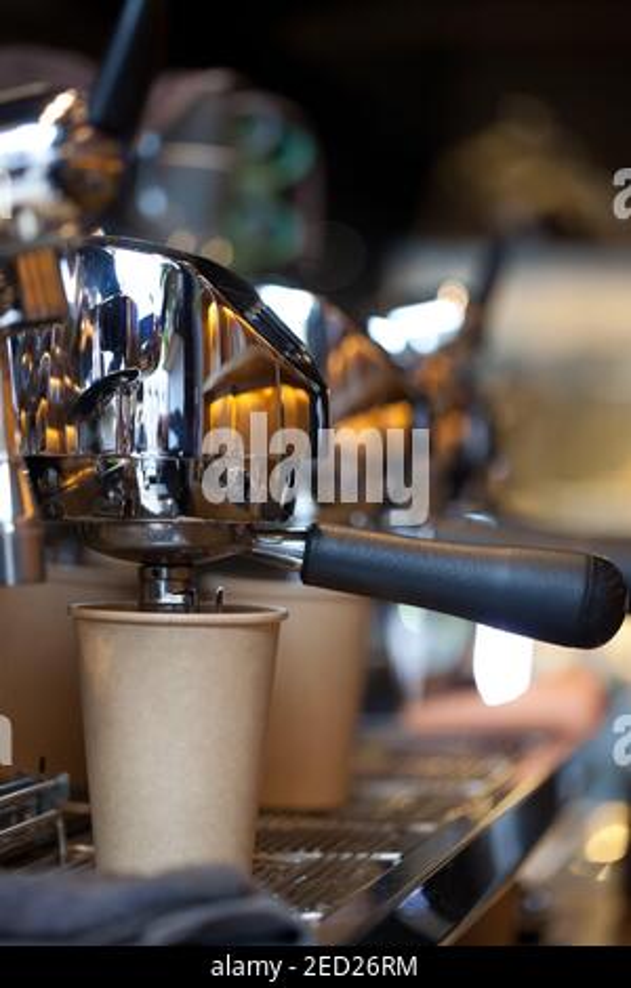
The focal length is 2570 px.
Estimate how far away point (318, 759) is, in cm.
134.6
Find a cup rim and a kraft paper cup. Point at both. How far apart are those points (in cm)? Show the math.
Cup rim: at (177, 616), depth ≈ 100.8 cm
Kraft paper cup: at (175, 732), depth ≈ 102.0 cm
Offset across the image ≈ 4.7 cm
Depth offset = 102.0 − 100.8 = 1.2 cm
Straight-line distance = √(offset across the image² + depth offset²) = √(4.7² + 1.2²) = 4.9 cm
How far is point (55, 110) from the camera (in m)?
1.207
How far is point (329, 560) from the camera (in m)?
1.037
